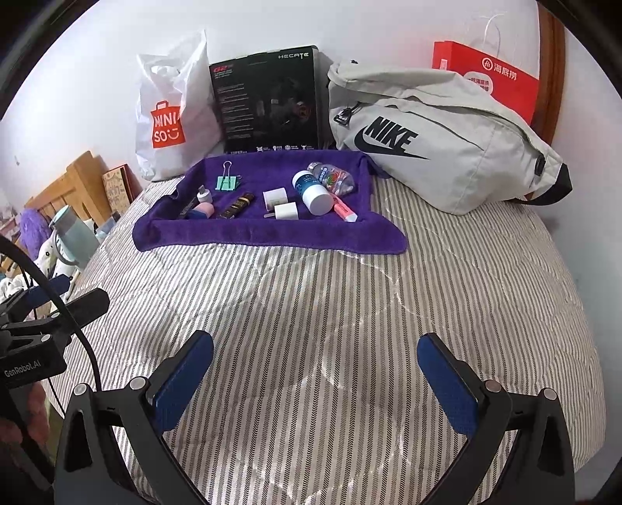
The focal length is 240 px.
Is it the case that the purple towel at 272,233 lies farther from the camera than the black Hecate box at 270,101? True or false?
False.

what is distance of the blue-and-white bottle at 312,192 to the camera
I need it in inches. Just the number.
12.0

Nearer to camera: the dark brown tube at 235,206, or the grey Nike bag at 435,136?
grey Nike bag

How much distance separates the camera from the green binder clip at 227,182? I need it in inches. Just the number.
15.0

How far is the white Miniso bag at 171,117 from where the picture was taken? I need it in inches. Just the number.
13.2

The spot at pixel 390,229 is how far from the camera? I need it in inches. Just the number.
10.6

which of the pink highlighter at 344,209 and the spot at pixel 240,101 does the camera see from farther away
spot at pixel 240,101

